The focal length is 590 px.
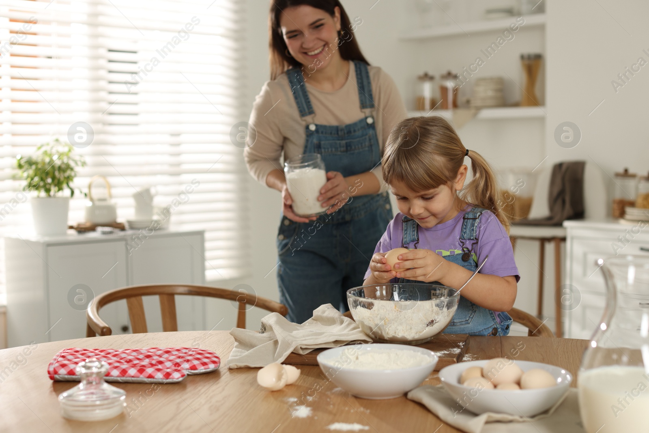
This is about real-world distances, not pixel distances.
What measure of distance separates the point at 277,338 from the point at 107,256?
1.65 meters

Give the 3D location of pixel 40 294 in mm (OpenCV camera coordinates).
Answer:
(-1128, 311, 2348)

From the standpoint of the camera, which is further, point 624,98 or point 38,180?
point 624,98

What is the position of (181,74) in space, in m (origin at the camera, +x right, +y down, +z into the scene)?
(-0.74, -0.74, 3.06)

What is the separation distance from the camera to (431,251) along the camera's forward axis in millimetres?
1144

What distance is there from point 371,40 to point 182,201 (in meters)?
1.63

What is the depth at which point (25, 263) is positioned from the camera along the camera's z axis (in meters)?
2.42

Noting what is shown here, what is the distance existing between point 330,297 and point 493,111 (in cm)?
226

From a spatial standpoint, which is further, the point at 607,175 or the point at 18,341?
the point at 607,175

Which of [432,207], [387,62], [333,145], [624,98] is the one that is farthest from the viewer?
[387,62]

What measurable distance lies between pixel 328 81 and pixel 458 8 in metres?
2.41

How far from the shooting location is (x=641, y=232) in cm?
281

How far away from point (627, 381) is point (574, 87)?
3.09 meters

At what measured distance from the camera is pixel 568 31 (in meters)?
3.35

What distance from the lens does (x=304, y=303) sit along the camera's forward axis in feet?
5.94

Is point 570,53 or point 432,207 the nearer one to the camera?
point 432,207

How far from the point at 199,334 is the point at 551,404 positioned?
0.76m

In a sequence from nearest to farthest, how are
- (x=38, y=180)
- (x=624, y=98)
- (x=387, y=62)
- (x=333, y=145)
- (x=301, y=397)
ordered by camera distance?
(x=301, y=397), (x=333, y=145), (x=38, y=180), (x=624, y=98), (x=387, y=62)

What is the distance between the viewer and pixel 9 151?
2559mm

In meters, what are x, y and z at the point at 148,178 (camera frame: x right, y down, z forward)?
(-0.88, -0.19, 2.97)

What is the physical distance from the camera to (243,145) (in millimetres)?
3291

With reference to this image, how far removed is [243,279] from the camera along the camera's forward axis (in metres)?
3.31

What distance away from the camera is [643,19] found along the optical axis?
312 cm
